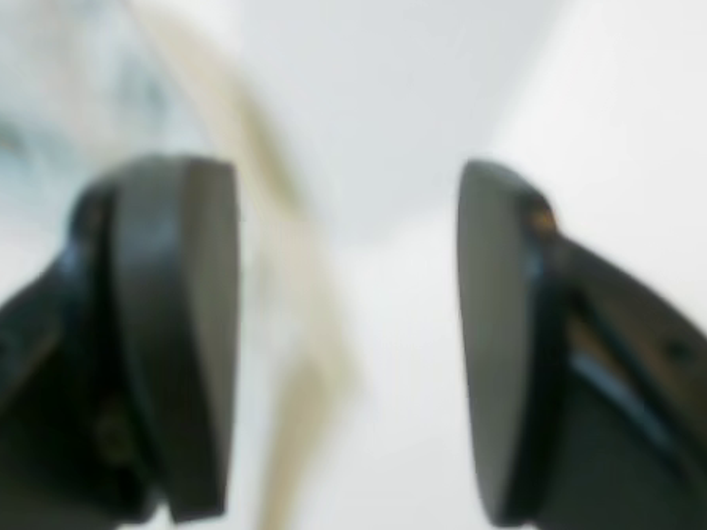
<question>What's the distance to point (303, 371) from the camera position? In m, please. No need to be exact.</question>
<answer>around 0.22 metres</answer>
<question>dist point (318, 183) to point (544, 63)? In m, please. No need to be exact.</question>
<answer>around 0.08 metres</answer>
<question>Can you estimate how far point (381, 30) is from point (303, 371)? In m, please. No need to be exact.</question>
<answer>around 0.10 metres</answer>
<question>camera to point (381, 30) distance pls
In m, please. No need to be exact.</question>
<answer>around 0.25 metres</answer>
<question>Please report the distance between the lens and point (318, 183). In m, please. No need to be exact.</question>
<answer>around 0.23 metres</answer>
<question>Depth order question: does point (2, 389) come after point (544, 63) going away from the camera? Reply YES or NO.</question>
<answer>NO</answer>
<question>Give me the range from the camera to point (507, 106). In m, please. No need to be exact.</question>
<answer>around 0.25 metres</answer>
